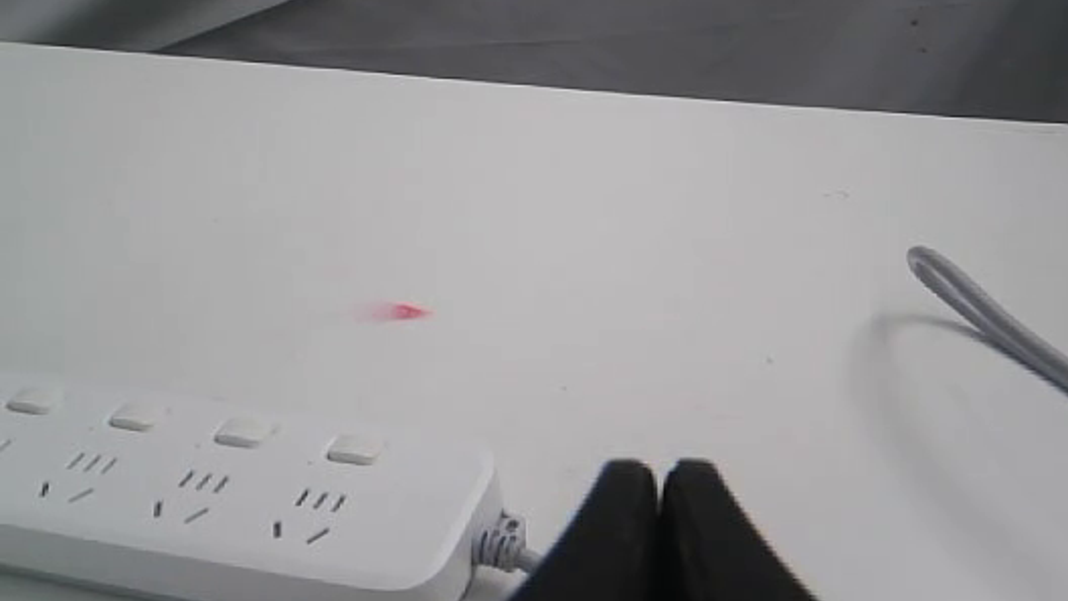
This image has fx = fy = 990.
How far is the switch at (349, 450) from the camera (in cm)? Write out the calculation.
Real size ≈ 1.8 cm
Endpoints: (328, 450), (381, 450)
Apparent size = 381 - 328 = 53 px
Distance from the camera = focal length · real size / apparent size = 990 · 1.8 / 53 = 33.6 cm
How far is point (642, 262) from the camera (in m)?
0.515
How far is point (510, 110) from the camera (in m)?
0.680
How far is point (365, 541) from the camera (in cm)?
31.3
